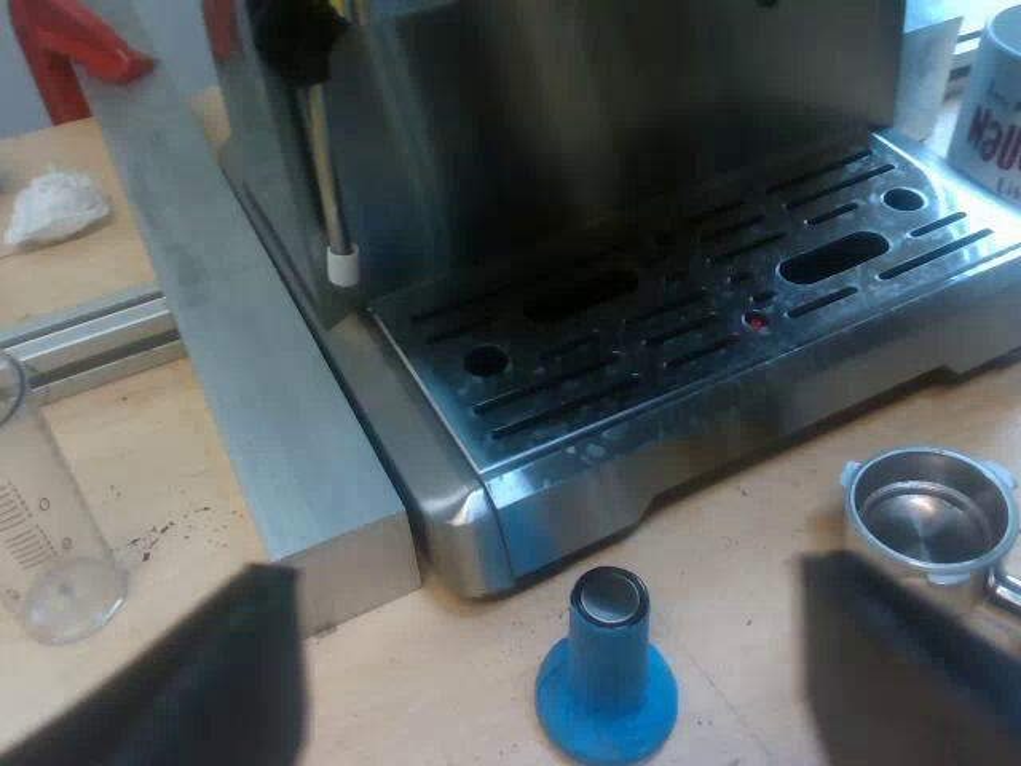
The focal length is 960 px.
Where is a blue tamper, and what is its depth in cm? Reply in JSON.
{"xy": [607, 663], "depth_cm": 31.0}
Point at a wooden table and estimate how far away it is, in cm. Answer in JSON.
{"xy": [750, 543], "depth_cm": 40.0}
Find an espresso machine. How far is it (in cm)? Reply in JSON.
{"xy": [638, 128], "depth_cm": 44.1}
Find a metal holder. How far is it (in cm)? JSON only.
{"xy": [930, 514], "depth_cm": 38.8}
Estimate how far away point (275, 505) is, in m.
0.363
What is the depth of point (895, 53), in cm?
48.3
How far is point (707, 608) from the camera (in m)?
0.380
